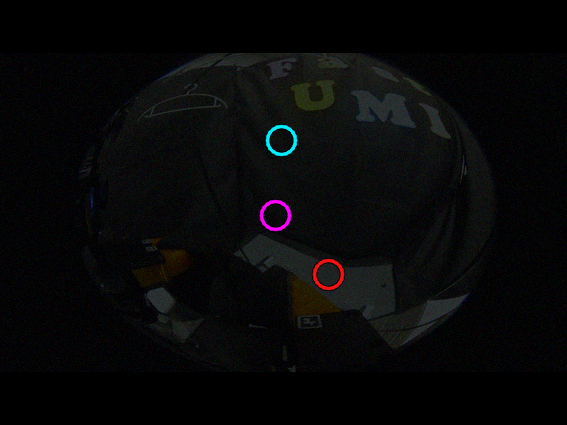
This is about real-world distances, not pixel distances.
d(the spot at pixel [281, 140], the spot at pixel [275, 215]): 0.592 metres
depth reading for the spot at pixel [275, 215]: 1.036 metres
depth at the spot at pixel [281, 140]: 0.733 metres
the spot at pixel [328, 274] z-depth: 0.874 metres
